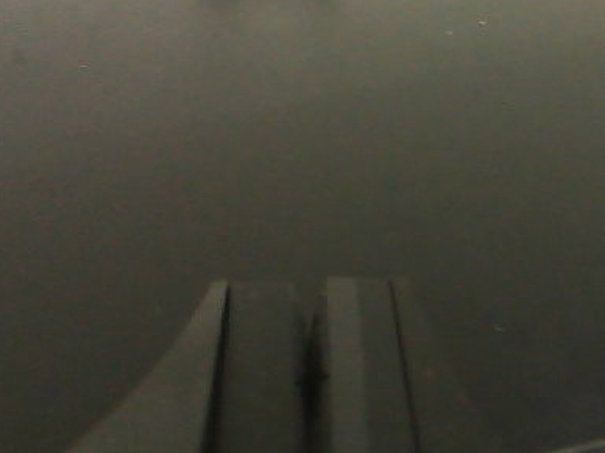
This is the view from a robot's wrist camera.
Depth comparison between the point at (248, 291) and the point at (53, 128): which is farther? Answer in a sentence. Answer: It's the point at (53, 128).
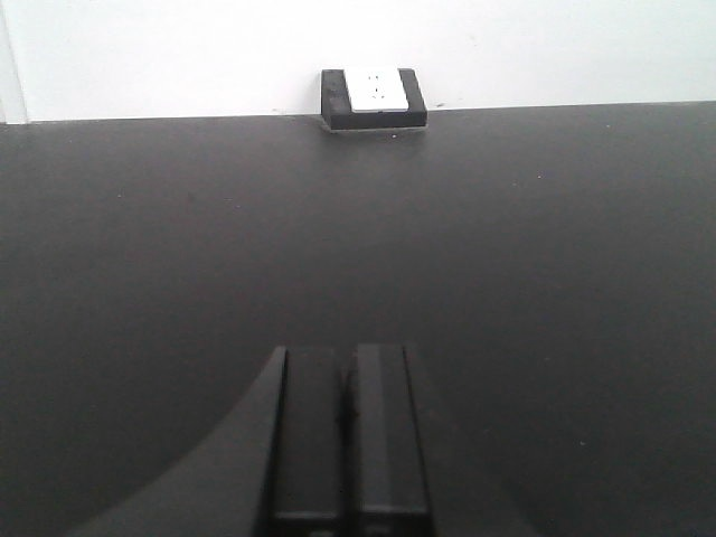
Depth comparison between the point at (411, 406) and the point at (145, 468): which is farther? Answer in a sentence. Answer: It's the point at (145, 468).
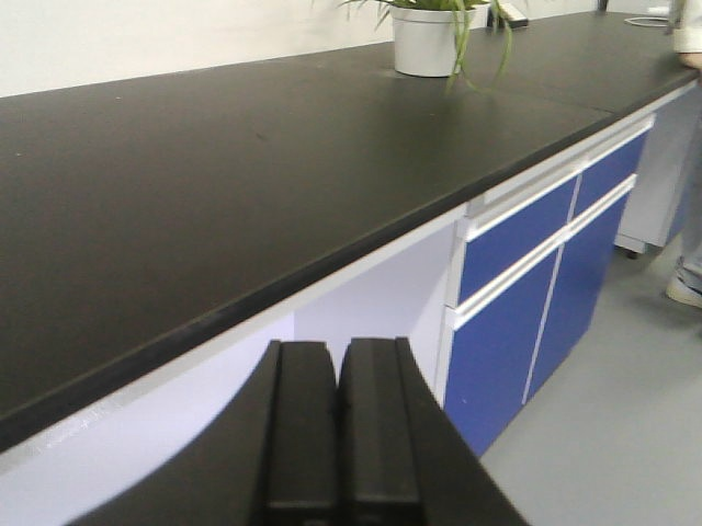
Depth comparison between the point at (551, 92) and the point at (363, 176): which is farther? Answer in a sentence. Answer: It's the point at (551, 92).
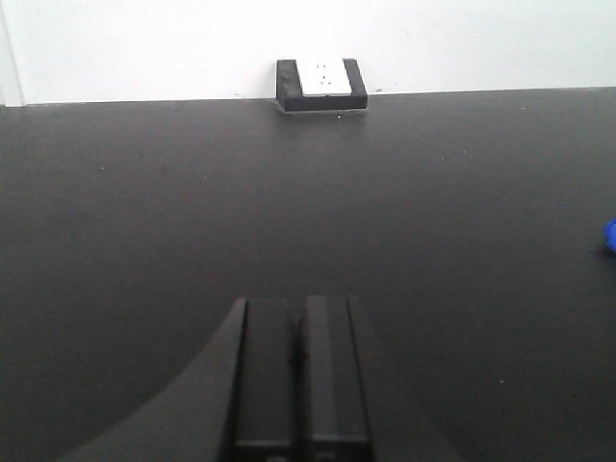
Depth comparison between the point at (93, 74) and the point at (183, 310): which is farther? Answer in a sentence. Answer: It's the point at (93, 74).
